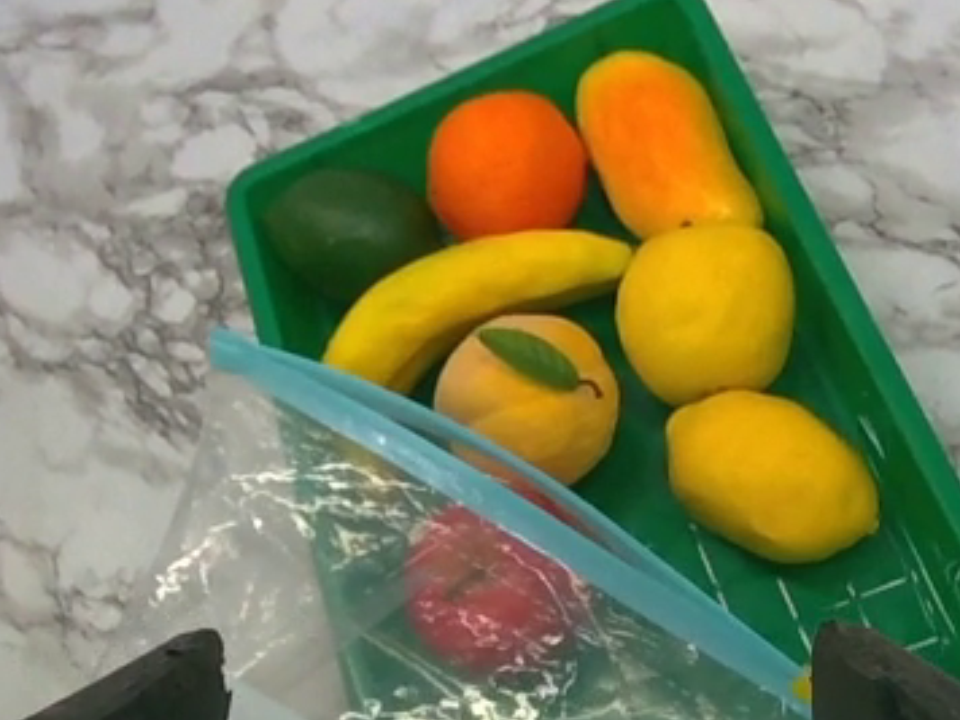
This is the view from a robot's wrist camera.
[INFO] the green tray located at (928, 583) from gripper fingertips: 322 millimetres
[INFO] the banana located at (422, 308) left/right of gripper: left
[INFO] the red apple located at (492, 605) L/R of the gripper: left
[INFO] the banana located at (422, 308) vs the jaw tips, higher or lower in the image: higher
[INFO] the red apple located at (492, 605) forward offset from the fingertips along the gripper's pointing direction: 127 millimetres
